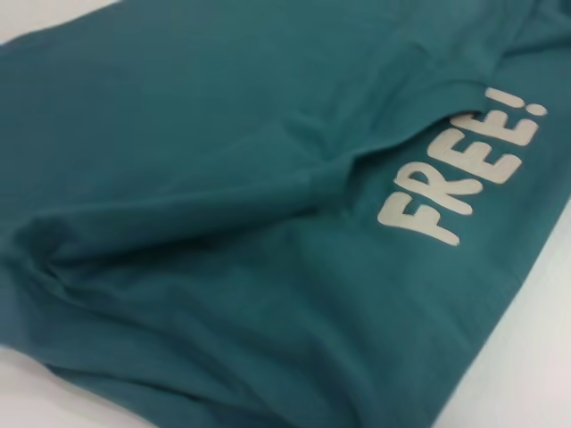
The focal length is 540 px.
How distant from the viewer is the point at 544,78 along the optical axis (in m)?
0.409

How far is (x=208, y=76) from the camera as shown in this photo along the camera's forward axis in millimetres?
415

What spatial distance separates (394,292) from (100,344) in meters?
0.142

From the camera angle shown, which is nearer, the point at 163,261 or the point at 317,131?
the point at 163,261

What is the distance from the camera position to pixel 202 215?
292mm

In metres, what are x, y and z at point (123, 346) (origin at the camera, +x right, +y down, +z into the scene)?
(-0.072, 0.060, 0.253)

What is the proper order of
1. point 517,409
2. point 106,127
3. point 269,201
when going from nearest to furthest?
point 517,409
point 269,201
point 106,127

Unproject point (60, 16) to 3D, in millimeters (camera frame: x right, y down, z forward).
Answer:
(-195, -179, 488)

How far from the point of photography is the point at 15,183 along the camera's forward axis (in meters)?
0.337

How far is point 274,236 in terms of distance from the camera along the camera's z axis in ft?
0.964

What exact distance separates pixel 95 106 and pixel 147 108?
3.7 centimetres

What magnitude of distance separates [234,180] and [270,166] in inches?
1.00

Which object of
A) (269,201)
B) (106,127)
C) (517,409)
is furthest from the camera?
(106,127)

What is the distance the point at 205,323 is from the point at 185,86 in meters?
0.213

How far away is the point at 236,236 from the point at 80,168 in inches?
4.76

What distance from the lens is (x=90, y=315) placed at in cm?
26.4

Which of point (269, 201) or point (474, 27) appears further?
point (474, 27)

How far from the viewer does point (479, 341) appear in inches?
9.87

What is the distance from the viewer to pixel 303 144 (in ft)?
1.165

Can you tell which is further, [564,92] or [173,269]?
[564,92]

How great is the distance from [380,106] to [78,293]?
0.239 metres

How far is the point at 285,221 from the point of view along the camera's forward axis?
0.302m

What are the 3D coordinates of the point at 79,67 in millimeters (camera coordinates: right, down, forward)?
(-154, -116, 423)
